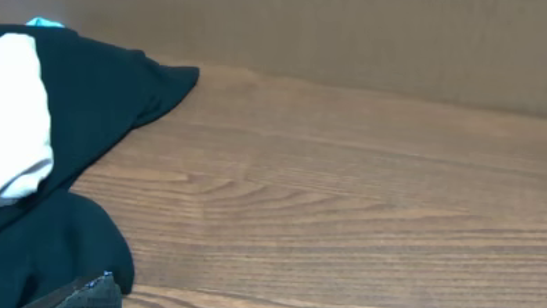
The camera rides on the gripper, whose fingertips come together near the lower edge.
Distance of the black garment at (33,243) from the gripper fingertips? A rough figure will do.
It's 27 cm.
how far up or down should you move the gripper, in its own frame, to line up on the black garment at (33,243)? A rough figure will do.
It's 11 cm down.
